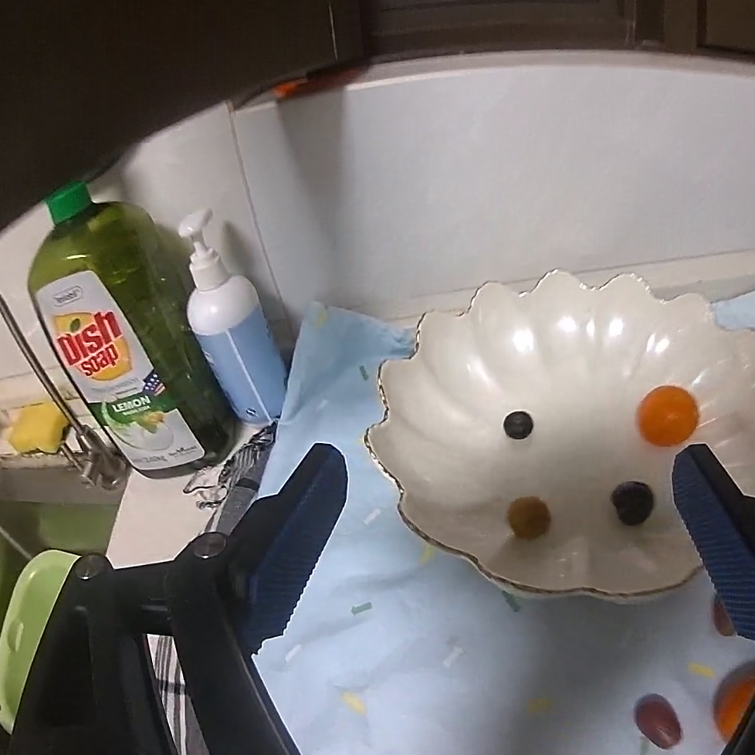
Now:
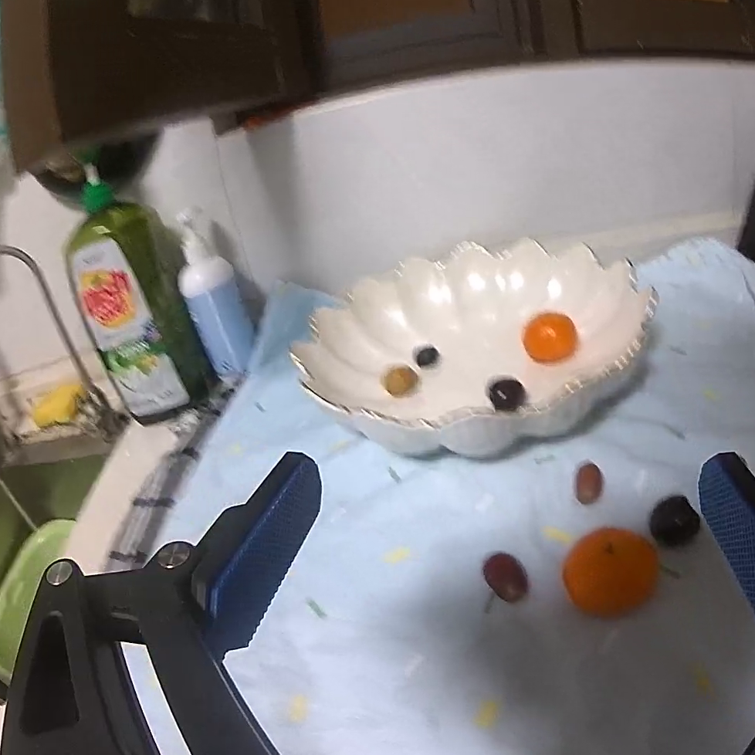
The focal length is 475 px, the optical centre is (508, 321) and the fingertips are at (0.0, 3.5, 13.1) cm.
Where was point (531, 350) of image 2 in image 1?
[650, 434]
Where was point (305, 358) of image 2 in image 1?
[378, 445]
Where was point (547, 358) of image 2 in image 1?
[666, 444]
